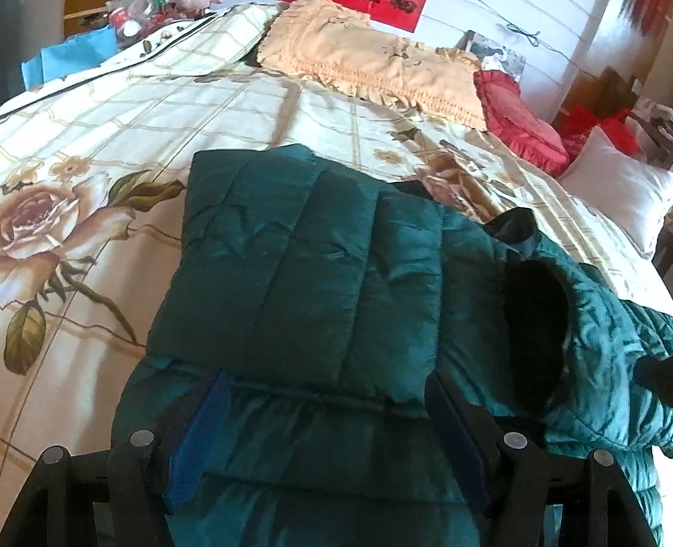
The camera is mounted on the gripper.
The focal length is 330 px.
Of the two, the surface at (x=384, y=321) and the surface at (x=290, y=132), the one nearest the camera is the surface at (x=384, y=321).
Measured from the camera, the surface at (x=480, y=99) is 86 centimeters away.
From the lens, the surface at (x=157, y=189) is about 28 centimeters away.
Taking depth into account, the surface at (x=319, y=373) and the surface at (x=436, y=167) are 39 centimeters apart.
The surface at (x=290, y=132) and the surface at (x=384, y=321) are 31 centimeters apart.
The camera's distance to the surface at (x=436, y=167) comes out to 45 centimeters.
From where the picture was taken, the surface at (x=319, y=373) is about 15 centimeters away.
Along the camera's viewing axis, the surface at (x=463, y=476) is 7 centimeters out.
